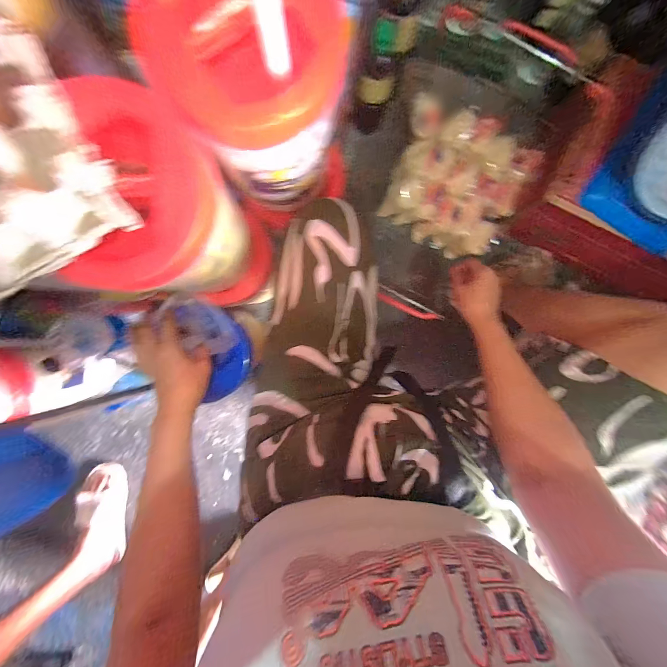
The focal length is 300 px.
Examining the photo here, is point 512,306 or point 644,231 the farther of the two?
point 512,306

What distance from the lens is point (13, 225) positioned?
0.193 metres

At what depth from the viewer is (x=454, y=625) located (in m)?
0.155

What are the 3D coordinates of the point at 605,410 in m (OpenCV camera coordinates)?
(0.300, 0.085, 0.327)

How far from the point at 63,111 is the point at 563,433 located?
0.502 metres

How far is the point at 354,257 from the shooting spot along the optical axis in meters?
0.386

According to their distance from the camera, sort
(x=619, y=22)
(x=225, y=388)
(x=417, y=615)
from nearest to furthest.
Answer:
(x=417, y=615) → (x=225, y=388) → (x=619, y=22)

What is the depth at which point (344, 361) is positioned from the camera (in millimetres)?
380

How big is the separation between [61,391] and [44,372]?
0.190 feet

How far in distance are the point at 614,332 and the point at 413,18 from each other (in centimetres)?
64.1

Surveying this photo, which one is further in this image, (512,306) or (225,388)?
(512,306)

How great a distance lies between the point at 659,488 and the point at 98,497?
43.49 inches

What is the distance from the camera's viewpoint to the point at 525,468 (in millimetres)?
292

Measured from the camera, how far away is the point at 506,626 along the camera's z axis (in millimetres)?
151

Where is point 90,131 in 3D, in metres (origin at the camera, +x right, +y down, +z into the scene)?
(-0.179, -0.149, 0.218)

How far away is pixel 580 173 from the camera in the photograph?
53.2 centimetres

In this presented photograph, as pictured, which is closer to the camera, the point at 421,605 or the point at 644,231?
the point at 421,605

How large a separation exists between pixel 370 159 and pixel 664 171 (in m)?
0.520

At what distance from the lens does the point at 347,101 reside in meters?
0.647

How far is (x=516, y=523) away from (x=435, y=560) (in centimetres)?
21.2

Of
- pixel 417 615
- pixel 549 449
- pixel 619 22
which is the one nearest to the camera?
pixel 417 615

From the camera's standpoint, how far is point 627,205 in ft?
1.738

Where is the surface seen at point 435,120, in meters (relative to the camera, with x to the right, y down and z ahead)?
(0.215, -0.449, 0.627)
